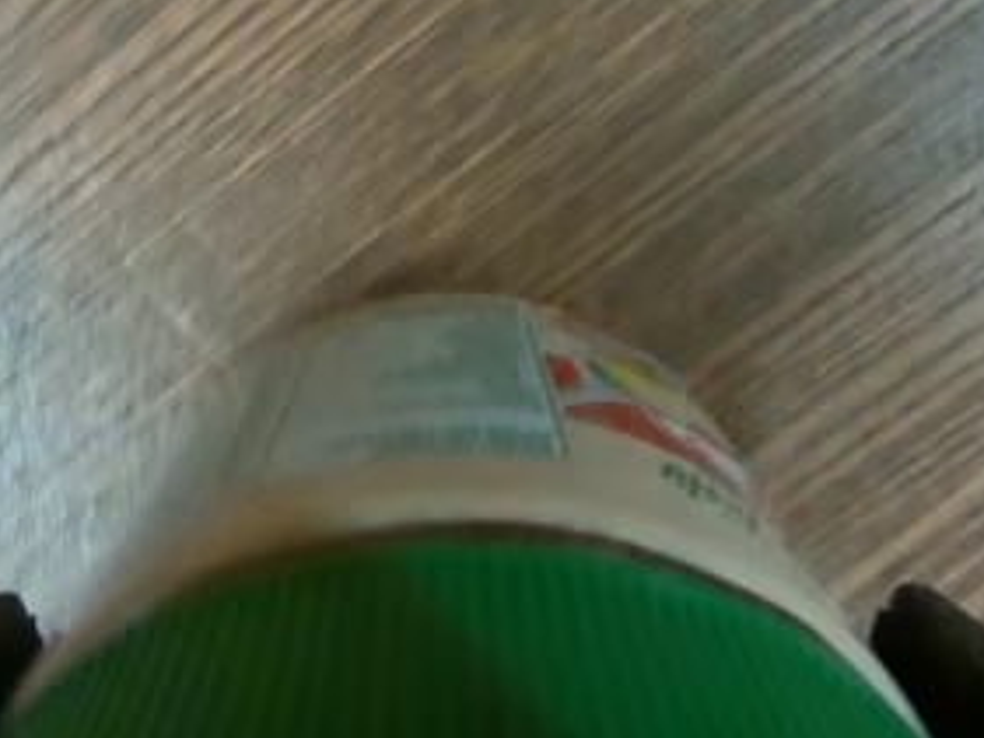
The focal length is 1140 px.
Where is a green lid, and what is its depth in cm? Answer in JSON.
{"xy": [411, 708], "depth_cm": 6.1}
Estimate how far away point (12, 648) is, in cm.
8.5
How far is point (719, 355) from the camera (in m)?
0.126
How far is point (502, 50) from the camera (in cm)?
11.9
